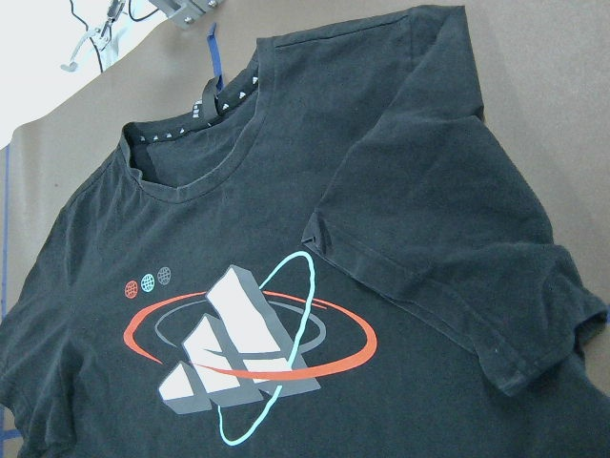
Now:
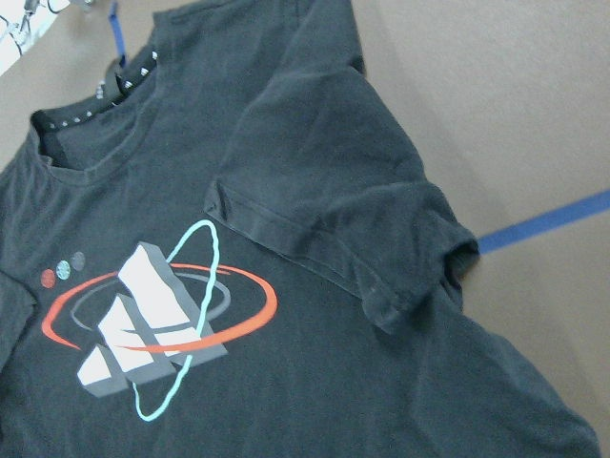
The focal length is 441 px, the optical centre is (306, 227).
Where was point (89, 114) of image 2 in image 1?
[182, 131]
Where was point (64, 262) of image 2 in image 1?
[149, 276]
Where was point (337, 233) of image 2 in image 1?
[453, 285]
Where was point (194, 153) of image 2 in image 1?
[293, 183]
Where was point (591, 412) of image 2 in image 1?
out of view
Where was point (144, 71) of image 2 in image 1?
[242, 94]
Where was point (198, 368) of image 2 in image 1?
[288, 400]
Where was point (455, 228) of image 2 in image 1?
[586, 296]
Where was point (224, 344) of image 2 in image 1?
[317, 379]
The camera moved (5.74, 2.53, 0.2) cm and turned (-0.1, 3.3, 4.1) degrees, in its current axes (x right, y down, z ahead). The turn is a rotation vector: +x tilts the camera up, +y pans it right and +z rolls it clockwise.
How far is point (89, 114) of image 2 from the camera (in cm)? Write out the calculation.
Same point in image 1: (182, 131)
Lens distortion: small
With the camera's turn undone = (182, 131) rotated by (0.1, -3.3, -4.1) degrees = (147, 139)
Disparity in x = 147 - 89 = 58 px
Pixels from centre = 147 - 306 = -159 px
Depth = (focal length * move right - pixels from centre * move ahead) / disparity = (441 * 5.74 - (-159) * 0.2) / 58 = (2531.34 - (-31.8)) / 58 = 2563.14 / 58 = 44.2 cm
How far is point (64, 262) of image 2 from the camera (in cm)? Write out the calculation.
Same point in image 1: (149, 276)
Lens distortion: small
With the camera's turn undone = (149, 276) rotated by (0.1, -3.3, -4.1) degrees = (124, 289)
Disparity in x = 124 - 64 = 60 px
Pixels from centre = 124 - 306 = -182 px
Depth = (focal length * move right - pixels from centre * move ahead) / disparity = (441 * 5.74 - (-182) * 0.2) / 60 = (2531.34 - (-36.4)) / 60 = 2567.74 / 60 = 42.8 cm
